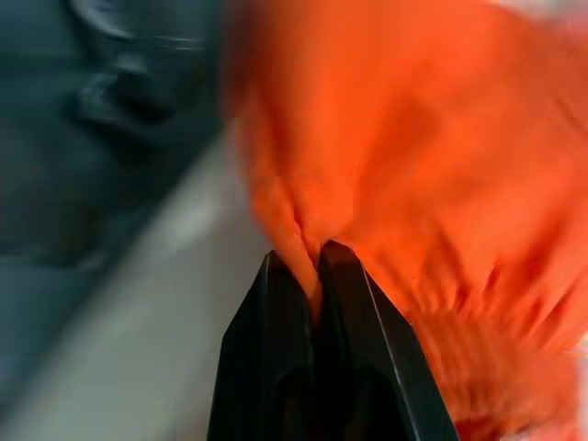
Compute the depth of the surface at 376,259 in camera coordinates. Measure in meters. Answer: 0.099 m
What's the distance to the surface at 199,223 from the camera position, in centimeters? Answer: 10.9 cm
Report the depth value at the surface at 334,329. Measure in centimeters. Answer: 6.5 cm
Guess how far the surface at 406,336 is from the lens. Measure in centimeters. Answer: 6.3 cm
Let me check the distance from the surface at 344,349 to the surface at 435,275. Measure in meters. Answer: 0.053 m
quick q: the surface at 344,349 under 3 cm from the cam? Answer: No
